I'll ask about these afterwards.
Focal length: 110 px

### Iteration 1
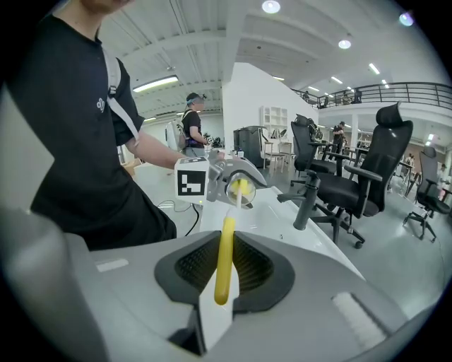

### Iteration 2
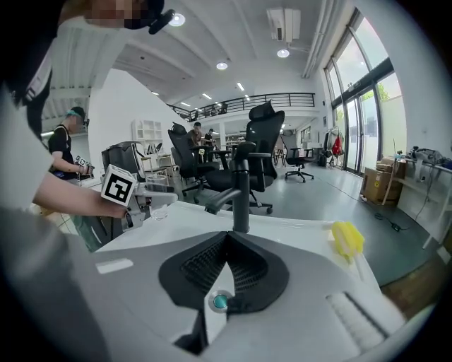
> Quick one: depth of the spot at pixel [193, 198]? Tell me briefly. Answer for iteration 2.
Somewhere near 1.51m.
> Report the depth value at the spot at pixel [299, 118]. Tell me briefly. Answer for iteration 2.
I'd say 4.47m.
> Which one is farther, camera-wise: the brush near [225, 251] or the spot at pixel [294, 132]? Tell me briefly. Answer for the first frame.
The spot at pixel [294, 132].
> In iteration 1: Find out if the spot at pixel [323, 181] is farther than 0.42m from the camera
yep
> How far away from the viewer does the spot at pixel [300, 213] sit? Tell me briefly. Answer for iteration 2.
The camera is 1.01m from the spot at pixel [300, 213].
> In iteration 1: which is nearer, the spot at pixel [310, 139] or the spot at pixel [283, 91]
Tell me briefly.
Closer: the spot at pixel [310, 139]
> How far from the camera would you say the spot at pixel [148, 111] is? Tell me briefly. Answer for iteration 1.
About 3.75m from the camera.
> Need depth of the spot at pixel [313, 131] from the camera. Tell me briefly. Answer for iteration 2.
I'd say 4.28m.
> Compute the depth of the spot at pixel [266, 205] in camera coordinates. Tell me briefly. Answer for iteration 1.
Depth: 0.46m.
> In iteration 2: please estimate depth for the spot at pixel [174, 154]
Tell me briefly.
It's about 2.08m away.
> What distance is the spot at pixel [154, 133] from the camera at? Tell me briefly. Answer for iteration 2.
Somewhere near 3.00m.
